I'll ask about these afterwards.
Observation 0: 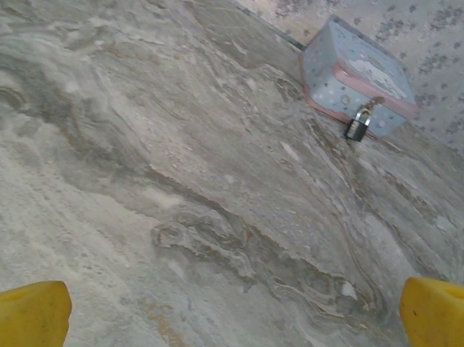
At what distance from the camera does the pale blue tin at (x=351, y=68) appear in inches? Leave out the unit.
18.6
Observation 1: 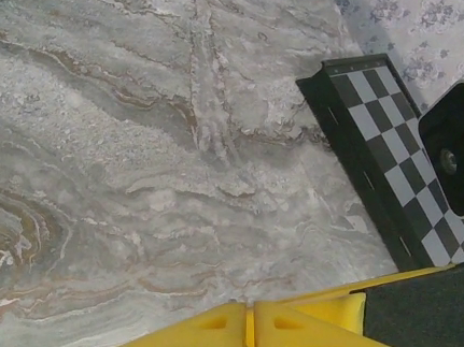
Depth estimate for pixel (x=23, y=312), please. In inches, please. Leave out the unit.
8.8
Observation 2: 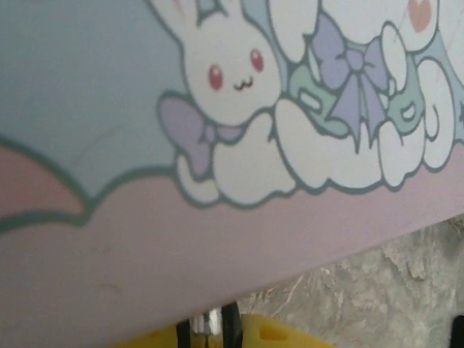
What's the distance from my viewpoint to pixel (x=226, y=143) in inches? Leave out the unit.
2.4
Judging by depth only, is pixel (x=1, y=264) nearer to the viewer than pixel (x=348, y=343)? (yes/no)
Yes.
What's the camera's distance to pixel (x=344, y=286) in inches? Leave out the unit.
8.8
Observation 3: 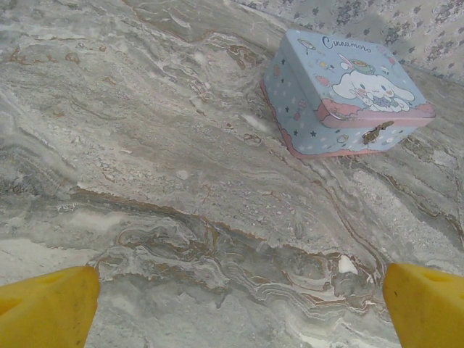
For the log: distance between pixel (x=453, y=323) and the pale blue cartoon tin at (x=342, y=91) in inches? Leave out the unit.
10.2
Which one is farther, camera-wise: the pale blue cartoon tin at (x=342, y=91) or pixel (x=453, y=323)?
pale blue cartoon tin at (x=342, y=91)
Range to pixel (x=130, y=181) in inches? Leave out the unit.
9.5
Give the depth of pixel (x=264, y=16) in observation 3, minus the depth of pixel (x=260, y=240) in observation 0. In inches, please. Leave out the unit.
5.2
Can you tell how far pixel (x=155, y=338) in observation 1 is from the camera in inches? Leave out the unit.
2.9
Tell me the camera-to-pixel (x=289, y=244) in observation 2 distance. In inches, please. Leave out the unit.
2.7
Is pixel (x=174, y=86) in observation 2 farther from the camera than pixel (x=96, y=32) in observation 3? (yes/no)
No.
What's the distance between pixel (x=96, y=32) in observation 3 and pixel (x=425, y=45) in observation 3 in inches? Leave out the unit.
23.8
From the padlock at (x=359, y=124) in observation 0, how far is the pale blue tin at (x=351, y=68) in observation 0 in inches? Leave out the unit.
3.4
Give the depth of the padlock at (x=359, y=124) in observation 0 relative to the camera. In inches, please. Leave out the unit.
20.0
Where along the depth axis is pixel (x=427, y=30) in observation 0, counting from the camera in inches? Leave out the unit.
22.4
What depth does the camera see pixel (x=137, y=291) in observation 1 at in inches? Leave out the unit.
10.5
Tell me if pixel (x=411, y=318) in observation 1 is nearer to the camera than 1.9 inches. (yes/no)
No.
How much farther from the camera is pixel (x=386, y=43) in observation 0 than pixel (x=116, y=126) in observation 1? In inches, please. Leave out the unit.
11.4
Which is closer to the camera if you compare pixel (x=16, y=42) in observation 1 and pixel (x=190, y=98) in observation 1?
pixel (x=16, y=42) in observation 1
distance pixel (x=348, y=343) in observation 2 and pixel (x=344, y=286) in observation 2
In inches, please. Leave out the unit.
1.4
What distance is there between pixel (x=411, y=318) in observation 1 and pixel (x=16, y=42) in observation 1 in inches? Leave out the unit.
11.5
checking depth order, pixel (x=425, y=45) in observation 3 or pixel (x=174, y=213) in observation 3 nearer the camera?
pixel (x=174, y=213) in observation 3
